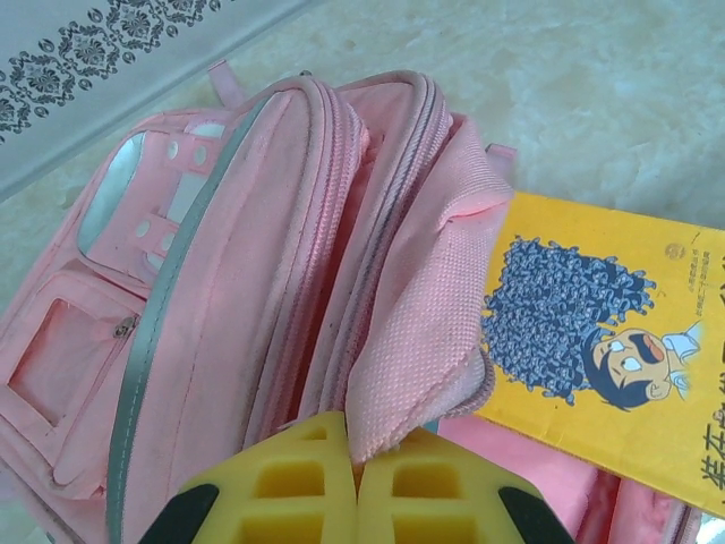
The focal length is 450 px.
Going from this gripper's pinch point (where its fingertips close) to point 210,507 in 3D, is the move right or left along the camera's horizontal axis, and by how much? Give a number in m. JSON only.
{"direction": "left", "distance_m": 0.020}

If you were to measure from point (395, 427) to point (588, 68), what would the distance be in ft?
1.692

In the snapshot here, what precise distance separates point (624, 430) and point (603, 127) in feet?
1.054

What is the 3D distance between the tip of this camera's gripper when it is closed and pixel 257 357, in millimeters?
40

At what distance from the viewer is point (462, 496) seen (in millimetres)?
63

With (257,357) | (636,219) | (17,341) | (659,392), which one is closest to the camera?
(257,357)

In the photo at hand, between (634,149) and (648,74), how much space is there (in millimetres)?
92

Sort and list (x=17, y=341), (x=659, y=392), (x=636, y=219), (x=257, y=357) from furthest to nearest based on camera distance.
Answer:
(x=17, y=341), (x=636, y=219), (x=659, y=392), (x=257, y=357)

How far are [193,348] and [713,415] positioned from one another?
0.250 m

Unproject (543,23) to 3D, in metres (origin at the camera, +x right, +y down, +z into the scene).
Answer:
(0.209, -0.281, 0.490)

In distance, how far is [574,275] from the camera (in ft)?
0.865

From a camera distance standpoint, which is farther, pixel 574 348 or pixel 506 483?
pixel 574 348

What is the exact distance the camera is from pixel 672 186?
0.403 meters

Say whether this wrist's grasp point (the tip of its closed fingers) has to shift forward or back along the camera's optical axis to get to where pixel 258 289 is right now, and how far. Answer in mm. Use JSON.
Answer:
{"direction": "forward", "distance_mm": 29}

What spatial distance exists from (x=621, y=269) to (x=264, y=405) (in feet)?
0.746

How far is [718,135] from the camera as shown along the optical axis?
41.2 centimetres

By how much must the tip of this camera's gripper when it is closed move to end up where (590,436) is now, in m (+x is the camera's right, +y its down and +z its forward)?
(0.126, 0.052, 0.144)

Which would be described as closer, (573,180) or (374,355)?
(374,355)

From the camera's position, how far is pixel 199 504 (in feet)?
0.194

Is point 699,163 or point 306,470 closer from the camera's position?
point 306,470

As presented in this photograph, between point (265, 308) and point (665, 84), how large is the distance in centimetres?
50.3

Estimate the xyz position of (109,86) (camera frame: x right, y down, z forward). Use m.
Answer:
(-0.296, -0.228, 0.531)

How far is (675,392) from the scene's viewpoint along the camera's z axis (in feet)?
0.753

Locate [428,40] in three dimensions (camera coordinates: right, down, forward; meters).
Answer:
(0.085, -0.271, 0.509)

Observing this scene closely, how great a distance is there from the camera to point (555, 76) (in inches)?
18.27

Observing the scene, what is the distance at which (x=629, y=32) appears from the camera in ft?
1.533

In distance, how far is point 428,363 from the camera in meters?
0.075
